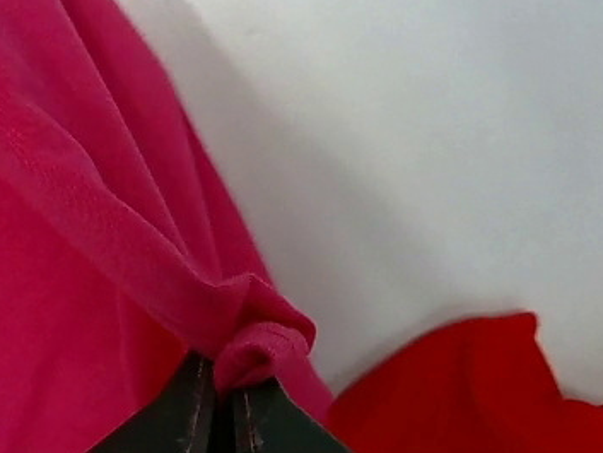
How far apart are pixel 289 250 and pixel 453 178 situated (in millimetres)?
61

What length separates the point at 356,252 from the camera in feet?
0.77

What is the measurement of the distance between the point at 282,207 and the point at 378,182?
33 millimetres

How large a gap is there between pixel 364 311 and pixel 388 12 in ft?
0.33

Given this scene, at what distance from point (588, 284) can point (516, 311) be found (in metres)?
0.03

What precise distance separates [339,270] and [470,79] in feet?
0.25

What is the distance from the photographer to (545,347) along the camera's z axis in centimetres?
26.3

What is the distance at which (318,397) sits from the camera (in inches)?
9.36

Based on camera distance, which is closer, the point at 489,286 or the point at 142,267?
the point at 142,267

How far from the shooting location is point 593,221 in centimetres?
25.3

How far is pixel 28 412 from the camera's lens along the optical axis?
213 mm

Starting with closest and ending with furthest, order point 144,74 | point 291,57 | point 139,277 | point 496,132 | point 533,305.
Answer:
point 139,277
point 144,74
point 291,57
point 496,132
point 533,305

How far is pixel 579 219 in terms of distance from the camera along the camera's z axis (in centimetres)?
25.1

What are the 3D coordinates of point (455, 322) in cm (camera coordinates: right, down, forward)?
(5.5, 3.5, 25.0)

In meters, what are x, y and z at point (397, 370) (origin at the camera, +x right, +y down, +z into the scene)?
(0.034, 0.052, 0.245)

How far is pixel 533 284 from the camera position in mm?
255

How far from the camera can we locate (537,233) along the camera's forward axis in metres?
0.25

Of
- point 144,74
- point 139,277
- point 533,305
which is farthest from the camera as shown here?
point 533,305

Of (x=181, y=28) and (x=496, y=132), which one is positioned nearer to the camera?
(x=181, y=28)

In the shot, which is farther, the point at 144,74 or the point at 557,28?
the point at 557,28

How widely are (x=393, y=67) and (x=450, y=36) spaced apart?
0.02 m

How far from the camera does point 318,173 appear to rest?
0.23 metres

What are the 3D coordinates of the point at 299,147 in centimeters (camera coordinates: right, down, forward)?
(-0.1, -2.5, 22.2)
